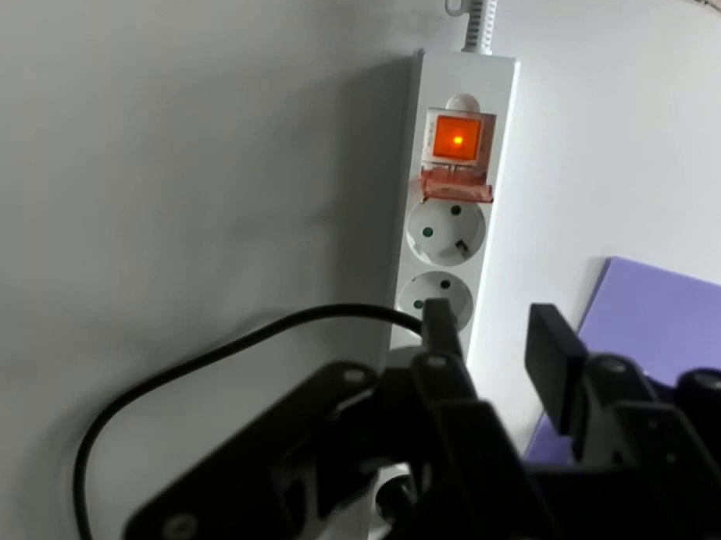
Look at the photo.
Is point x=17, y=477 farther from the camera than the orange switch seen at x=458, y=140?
Yes
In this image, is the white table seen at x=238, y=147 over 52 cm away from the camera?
No
